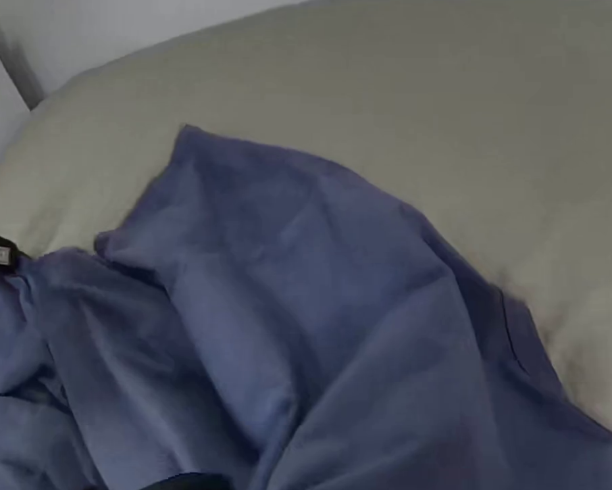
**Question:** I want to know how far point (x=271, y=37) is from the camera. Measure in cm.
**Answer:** 64.0 cm

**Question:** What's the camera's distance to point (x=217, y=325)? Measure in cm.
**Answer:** 26.4 cm

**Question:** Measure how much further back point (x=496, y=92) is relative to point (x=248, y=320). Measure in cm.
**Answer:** 8.4 cm

